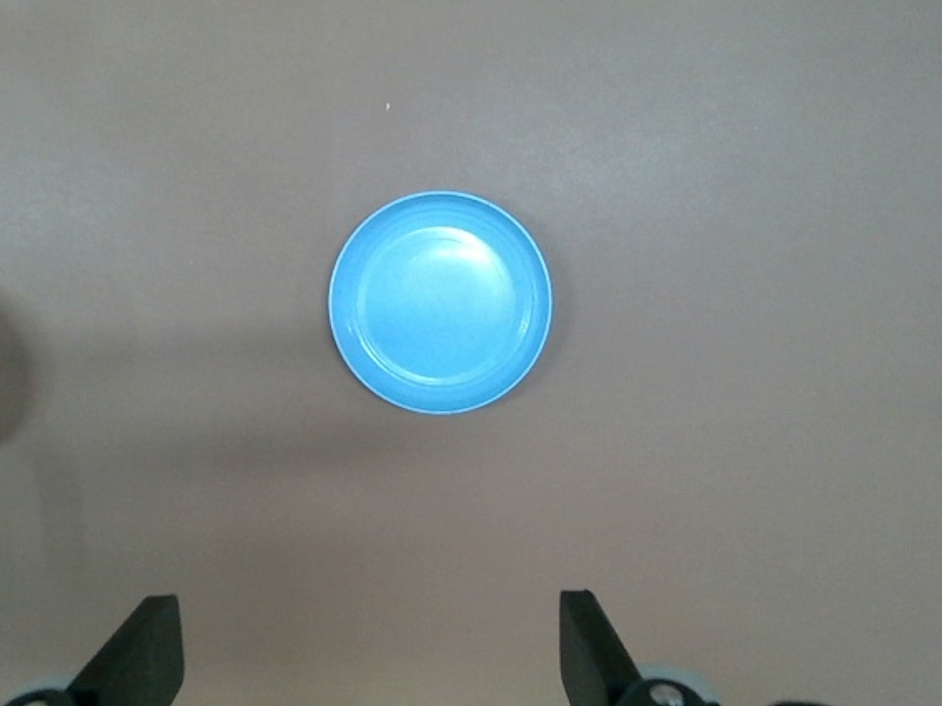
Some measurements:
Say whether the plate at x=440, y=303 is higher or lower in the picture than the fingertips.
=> Higher
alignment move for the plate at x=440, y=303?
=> Right: 3.9 cm, then up: 6.9 cm
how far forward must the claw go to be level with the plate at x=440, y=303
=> 43.1 cm
